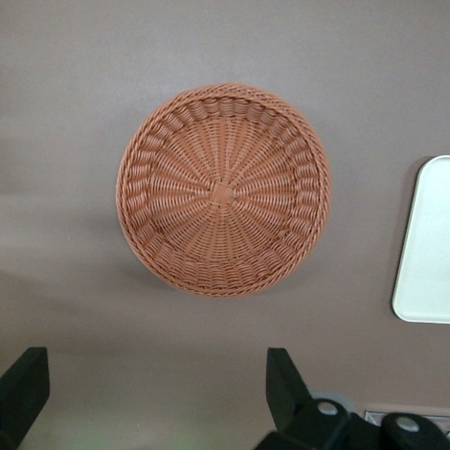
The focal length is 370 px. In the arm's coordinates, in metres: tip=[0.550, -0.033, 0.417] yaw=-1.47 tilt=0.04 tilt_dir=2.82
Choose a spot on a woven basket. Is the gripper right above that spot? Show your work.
Woven basket: pixel (222, 196)
Where the gripper would land: (183, 215)
Offset right in the image ≈ 0.060 m
Offset up in the image ≈ 0.027 m
Image right, in the arm's axes = (cos(yaw), sin(yaw)) = (cos(-1.47), sin(-1.47)) = (0.101, -0.995)
Image up, in the arm's axes = (-sin(yaw), cos(yaw)) = (0.995, 0.101)
Move = offset right × image right + offset up × image up = 0.060 × (0.101, -0.995) + 0.027 × (0.995, 0.101) = (0.033, -0.057) m
New position = tip + move = (0.550, -0.033) + (0.033, -0.057) = (0.583, -0.090) m
Distance to move = √(0.033² + (-0.057)²) = 0.066 m
Lined up (within 0.02 m)? 0.066 ≥ 0.02, so no
